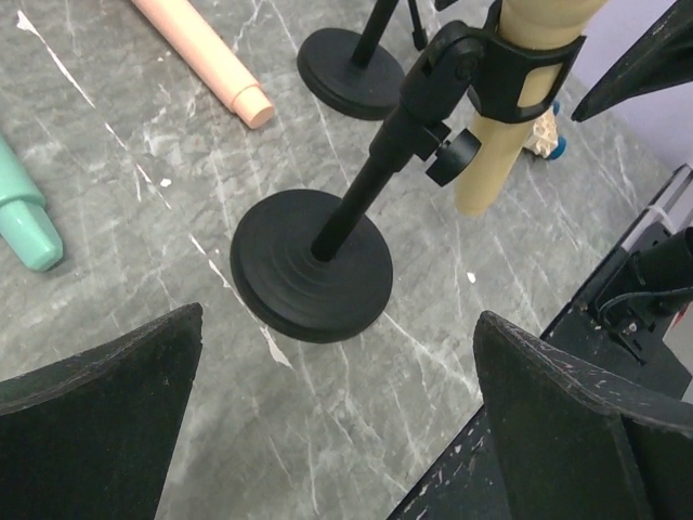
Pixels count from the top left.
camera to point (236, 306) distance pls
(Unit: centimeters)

Roughly 29.7 cm.

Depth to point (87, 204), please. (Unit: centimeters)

Roughly 29.3 cm.

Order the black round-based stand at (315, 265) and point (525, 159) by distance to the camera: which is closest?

The black round-based stand at (315, 265).

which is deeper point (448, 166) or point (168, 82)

Point (168, 82).

